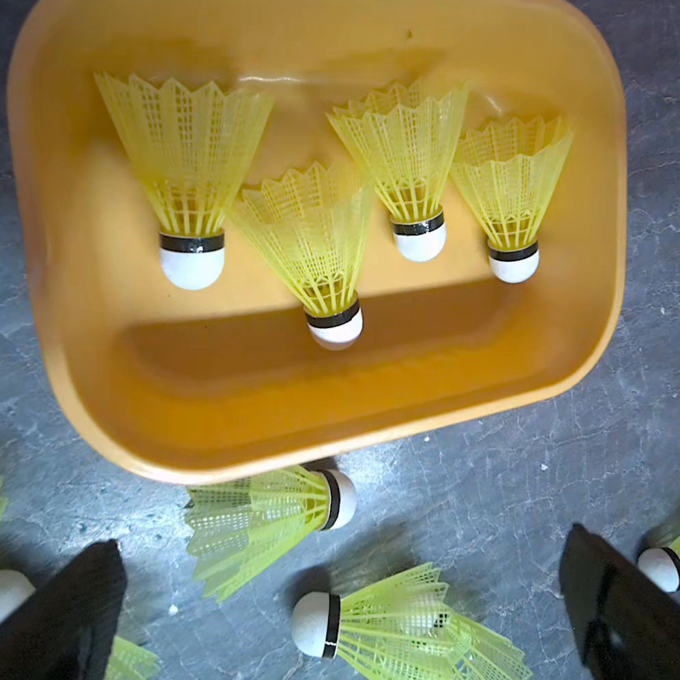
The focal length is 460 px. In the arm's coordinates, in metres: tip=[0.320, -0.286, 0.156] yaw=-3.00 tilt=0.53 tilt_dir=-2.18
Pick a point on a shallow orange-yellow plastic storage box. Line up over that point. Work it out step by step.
Shallow orange-yellow plastic storage box: at (197, 387)
Spot straight below the gripper: (242, 390)
Offset right in the picture ≈ -0.019 m
Offset up in the picture ≈ 0.002 m
Picture right, in the arm's axes = (cos(yaw), sin(yaw)) = (cos(-3.00), sin(-3.00)) = (-0.990, -0.141)
Picture up, in the arm's axes = (-sin(yaw), cos(yaw)) = (0.141, -0.990)
Move = offset right · picture right + offset up · picture up = -0.019 · (-0.990, -0.141) + 0.002 · (0.141, -0.990) = (0.019, 0.001) m
Target = tip + move = (0.320, -0.286) + (0.019, 0.001) = (0.339, -0.285) m
Length of the move = √(0.019² + 0.001²) = 0.019 m
Already lined up (within 0.02 m)? 0.019 < 0.02, so yes
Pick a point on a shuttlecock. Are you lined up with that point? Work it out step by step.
Shuttlecock: at (256, 535)
Spot straight below the gripper: (242, 390)
Offset right in the picture ≈ -0.002 m
Offset up in the picture ≈ -0.043 m
Picture right, in the arm's axes = (cos(yaw), sin(yaw)) = (cos(-3.00), sin(-3.00)) = (-0.990, -0.141)
Picture up, in the arm's axes = (-sin(yaw), cos(yaw)) = (0.141, -0.990)
Move = offset right · picture right + offset up · picture up = -0.002 · (-0.990, -0.141) + (-0.043) · (0.141, -0.990) = (-0.004, 0.043) m
Target = tip + move = (0.320, -0.286) + (-0.004, 0.043) = (0.316, -0.243) m
Length of the move = √((-0.004)² + 0.043²) = 0.043 m
Lined up (within 0.02 m)? 0.043 ≥ 0.02, so no
